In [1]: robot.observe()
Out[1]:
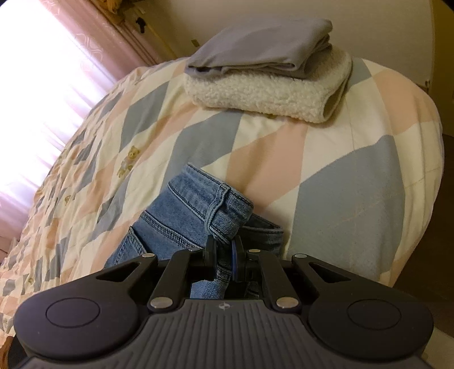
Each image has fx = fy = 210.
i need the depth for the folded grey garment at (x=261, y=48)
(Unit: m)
approx. 0.251 m
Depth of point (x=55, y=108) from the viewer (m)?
approx. 1.268 m
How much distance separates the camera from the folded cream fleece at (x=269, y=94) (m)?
approx. 0.266 m
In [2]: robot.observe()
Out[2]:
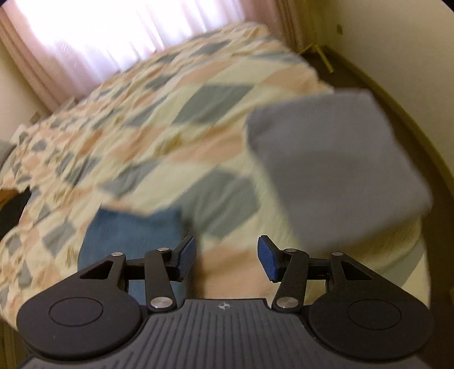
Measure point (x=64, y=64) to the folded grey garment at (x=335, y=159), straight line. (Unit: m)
approx. 2.354 m
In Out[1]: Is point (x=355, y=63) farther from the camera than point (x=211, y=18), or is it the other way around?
point (x=211, y=18)
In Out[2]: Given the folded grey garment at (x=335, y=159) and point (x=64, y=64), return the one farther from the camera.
point (x=64, y=64)
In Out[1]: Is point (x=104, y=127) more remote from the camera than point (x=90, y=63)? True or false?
false
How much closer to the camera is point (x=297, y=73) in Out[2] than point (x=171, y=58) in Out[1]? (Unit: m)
1.308 m
